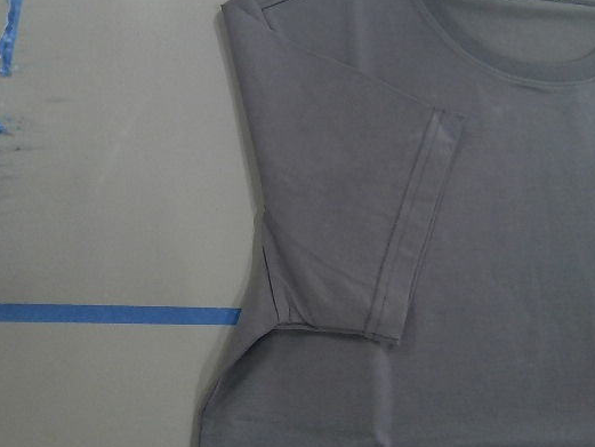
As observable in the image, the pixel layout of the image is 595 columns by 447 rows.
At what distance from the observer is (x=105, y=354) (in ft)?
0.965

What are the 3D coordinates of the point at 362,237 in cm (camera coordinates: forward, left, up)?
(34.1, -4.2, -0.9)

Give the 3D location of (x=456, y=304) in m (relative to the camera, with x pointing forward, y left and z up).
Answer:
(0.337, -0.102, -0.052)

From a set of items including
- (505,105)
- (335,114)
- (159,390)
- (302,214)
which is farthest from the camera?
(505,105)

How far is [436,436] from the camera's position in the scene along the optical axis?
0.310 metres

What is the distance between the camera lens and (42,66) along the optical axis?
0.338m

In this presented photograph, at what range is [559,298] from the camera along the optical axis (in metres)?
0.351

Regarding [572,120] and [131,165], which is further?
[572,120]

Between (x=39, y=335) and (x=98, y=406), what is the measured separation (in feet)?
0.167

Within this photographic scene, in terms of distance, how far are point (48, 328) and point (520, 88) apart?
1.176 feet

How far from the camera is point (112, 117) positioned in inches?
13.24

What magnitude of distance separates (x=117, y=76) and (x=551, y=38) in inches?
12.94

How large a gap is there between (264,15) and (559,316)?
0.942 feet

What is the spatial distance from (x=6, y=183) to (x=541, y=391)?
1.143 ft

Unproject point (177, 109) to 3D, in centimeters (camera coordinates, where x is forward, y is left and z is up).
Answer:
(34.6, 7.7, 7.4)

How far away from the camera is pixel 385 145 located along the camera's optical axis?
364mm

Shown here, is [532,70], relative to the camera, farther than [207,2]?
Yes

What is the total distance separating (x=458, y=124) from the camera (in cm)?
37.9

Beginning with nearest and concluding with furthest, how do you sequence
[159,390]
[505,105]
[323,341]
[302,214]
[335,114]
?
[159,390]
[323,341]
[302,214]
[335,114]
[505,105]

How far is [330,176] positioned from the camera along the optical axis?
1.148ft

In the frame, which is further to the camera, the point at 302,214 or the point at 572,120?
the point at 572,120

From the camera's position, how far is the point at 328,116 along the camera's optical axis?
1.190 feet

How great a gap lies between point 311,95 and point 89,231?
6.63 inches
